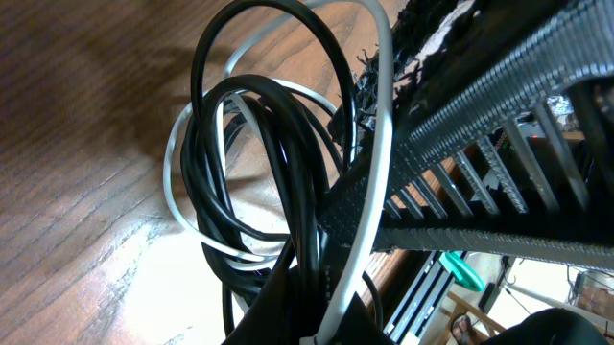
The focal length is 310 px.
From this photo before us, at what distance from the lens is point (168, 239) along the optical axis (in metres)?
0.184

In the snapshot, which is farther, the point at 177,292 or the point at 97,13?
the point at 177,292

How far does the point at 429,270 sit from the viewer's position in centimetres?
29.9

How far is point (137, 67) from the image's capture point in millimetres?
164

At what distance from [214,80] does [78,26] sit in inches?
2.68

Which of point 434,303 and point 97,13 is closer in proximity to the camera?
point 97,13

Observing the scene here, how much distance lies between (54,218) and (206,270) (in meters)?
0.086

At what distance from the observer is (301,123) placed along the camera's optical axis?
0.327ft

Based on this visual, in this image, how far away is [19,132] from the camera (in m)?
0.142

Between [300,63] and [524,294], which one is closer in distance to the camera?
[300,63]

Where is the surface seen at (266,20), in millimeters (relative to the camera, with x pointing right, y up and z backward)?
(-27, 98, -199)

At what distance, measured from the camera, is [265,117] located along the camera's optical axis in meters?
0.107

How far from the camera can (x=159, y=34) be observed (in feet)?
0.549

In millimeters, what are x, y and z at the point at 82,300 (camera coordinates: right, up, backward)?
(-120, -68, -163)

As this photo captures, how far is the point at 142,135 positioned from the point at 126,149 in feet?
0.036

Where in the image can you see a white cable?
[382, 125]

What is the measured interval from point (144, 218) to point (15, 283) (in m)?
0.061

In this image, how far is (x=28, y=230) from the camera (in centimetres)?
14.7
